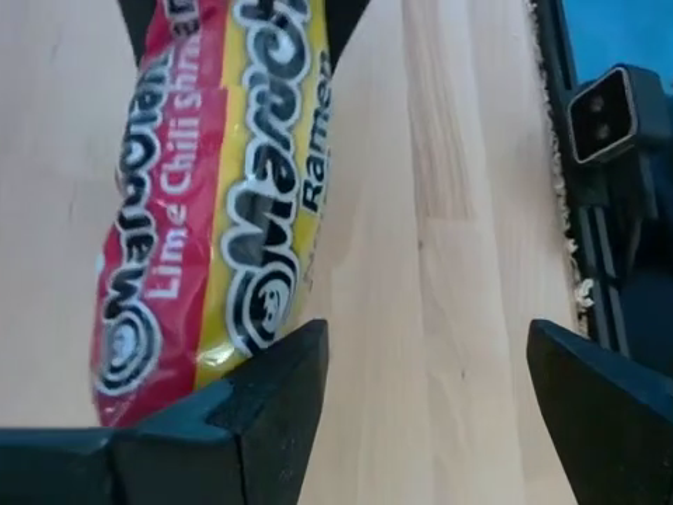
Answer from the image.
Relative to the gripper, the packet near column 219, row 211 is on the left.
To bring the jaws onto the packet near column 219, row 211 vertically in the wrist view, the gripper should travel 3.4cm up.
